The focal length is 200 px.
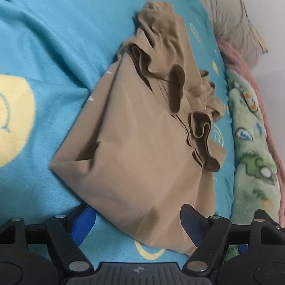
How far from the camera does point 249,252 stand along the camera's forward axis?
60mm

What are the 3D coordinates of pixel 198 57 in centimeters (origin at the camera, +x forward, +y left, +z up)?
(54.6, -16.5, 25.7)

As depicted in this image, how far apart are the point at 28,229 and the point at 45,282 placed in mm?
46

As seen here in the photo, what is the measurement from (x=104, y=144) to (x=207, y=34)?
90.1 cm

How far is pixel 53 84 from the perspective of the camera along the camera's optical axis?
5.94 inches

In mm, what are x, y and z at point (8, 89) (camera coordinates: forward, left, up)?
(118, 95, 40)

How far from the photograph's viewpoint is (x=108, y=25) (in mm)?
240

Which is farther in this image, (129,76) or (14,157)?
(129,76)

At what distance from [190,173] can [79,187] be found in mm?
165

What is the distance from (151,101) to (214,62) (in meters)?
0.676

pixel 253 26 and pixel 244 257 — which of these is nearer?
pixel 244 257

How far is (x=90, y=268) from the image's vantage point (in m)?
0.056

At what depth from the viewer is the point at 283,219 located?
0.547m

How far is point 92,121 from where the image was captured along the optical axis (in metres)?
0.164

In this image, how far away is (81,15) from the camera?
0.660 ft

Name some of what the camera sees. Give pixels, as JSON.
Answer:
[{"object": "tan garment", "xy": [137, 144]}]

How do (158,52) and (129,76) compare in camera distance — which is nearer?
(129,76)

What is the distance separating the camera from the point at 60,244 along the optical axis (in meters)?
0.069
